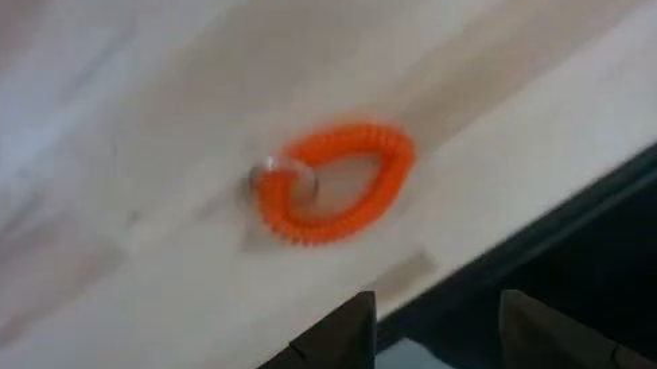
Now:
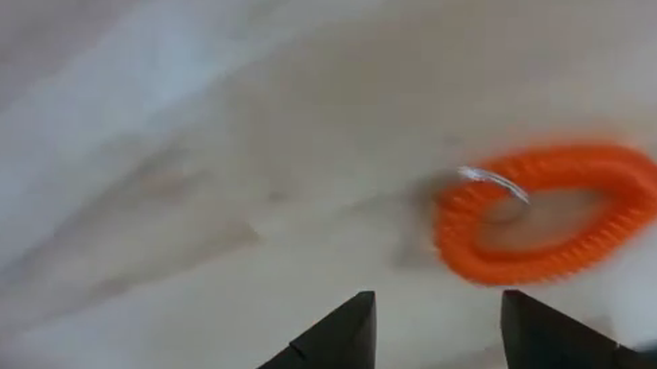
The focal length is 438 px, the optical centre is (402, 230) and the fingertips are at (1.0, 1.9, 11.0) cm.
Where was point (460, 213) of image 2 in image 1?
[275, 196]
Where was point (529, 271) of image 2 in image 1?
[344, 227]
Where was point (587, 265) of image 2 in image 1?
[381, 213]
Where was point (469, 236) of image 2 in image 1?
[289, 212]
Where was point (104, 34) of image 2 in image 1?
out of view
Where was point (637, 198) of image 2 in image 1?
[393, 158]
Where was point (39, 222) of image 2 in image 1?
out of view
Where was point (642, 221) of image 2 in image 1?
[403, 173]
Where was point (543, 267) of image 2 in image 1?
[352, 221]
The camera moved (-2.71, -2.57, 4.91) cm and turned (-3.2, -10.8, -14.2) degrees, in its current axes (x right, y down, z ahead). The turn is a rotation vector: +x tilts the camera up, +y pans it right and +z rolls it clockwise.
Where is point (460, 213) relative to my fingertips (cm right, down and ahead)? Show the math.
Match in image 1: (275, 196)
Lens distortion: small
Corrected for the turn = (275, 196) rotated by (3.2, 10.8, 14.2) degrees = (374, 154)
Shift in x = 374 - 460 = -86 px
Pixels from centre = 374 - 402 = -28 px
Depth = (focal length * move right - pixels from centre * move ahead) / shift = (438 * (-2.71) - (-28) * 4.91) / (-86) = (-1186.98 - (-137.48)) / (-86) = -1049.5 / (-86) = 12.2 cm
Right of the camera = (x - centre x) * depth / focal length = (460 - 402) * 12.2 / 438 = 1.6 cm
Down from the camera = (y - centre y) * depth / focal length = (213 - 230) * 12.2 / 438 = -0.5 cm
From the fingertips = (right, down, depth) - fingertips = (1.6, -0.5, 12.2) - (1.0, 1.9, 11.0) = (0.6, -2.4, 1.2) cm
Between the fingers? no
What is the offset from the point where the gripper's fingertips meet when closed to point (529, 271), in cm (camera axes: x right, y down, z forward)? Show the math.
Match in image 1: (344, 227)
Lens distortion: small
Corrected for the turn = (344, 227) rotated by (3.2, 10.8, 14.2) degrees = (432, 199)
Shift in x = 432 - 529 = -97 px
Pixels from centre = 432 - 402 = 30 px
Depth = (focal length * move right - pixels from centre * move ahead) / shift = (438 * (-2.71) - 30 * 4.91) / (-97) = (-1186.98 - 147.3) / (-97) = -1334.28 / (-97) = 13.8 cm
Right of the camera = (x - centre x) * depth / focal length = (529 - 402) * 13.8 / 438 = 4.0 cm
Down from the camera = (y - centre y) * depth / focal length = (271 - 230) * 13.8 / 438 = 1.3 cm
From the fingertips = (right, down, depth) - fingertips = (4.0, 1.3, 13.8) - (1.0, 1.9, 11.0) = (3.0, -0.6, 2.8) cm
Between the fingers? no
